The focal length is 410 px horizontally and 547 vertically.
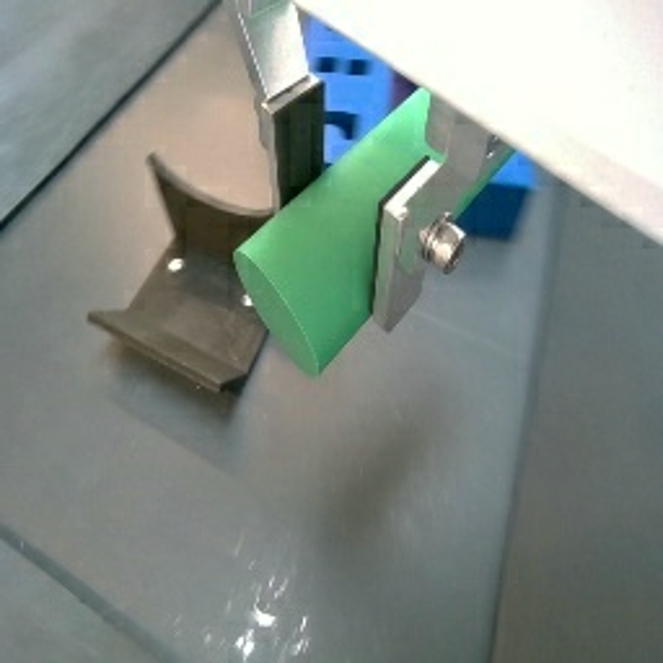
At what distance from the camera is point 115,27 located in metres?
0.484

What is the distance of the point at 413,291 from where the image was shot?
132 mm

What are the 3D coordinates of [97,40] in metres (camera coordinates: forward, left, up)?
(0.469, 0.266, 0.256)

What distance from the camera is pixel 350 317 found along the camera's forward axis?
133 mm

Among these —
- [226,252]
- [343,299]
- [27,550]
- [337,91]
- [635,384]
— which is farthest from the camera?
[337,91]

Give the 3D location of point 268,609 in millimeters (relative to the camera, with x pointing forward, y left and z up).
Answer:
(254, 35, -133)

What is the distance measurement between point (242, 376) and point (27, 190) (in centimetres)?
29.3

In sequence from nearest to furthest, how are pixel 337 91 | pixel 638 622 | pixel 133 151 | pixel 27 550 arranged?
pixel 638 622 → pixel 27 550 → pixel 337 91 → pixel 133 151

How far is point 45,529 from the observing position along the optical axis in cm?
27.8

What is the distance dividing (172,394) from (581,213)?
14.82 inches

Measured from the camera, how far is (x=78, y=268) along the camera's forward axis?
377 millimetres

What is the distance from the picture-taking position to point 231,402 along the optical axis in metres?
0.315

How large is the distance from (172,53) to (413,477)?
0.505m

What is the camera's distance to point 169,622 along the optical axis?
25.2 cm

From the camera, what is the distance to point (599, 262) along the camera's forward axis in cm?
32.0

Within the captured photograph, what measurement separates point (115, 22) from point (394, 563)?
54.3 cm

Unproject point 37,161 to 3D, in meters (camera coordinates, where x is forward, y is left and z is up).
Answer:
(0.418, 0.299, 0.133)

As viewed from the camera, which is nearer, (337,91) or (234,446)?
(234,446)

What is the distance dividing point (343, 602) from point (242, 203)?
28.9cm

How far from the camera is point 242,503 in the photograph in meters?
0.283

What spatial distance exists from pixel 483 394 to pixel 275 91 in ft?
0.821

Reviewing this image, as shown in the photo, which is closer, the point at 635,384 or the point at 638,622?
the point at 638,622
